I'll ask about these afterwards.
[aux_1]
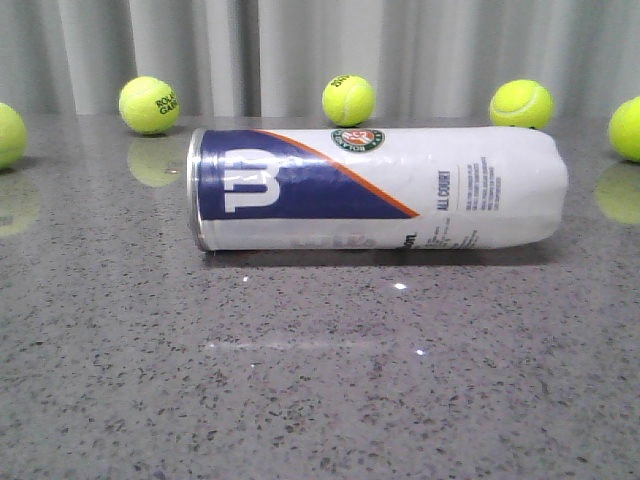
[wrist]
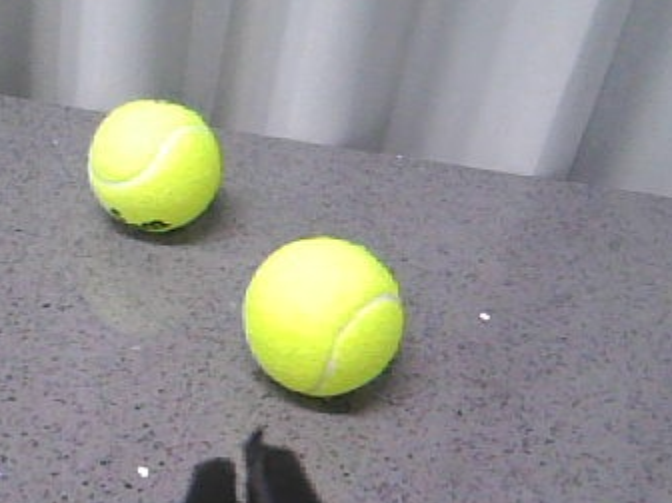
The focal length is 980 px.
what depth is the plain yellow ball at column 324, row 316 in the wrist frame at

Approx. 38.8cm

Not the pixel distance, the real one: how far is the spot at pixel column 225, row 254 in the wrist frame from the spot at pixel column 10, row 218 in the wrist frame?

Approx. 11.1cm

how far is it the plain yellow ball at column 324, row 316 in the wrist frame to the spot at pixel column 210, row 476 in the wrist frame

Approx. 28.3cm

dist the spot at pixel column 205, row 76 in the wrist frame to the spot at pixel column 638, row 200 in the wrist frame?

Approx. 28.8cm

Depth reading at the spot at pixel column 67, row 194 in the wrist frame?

Approx. 51.9cm

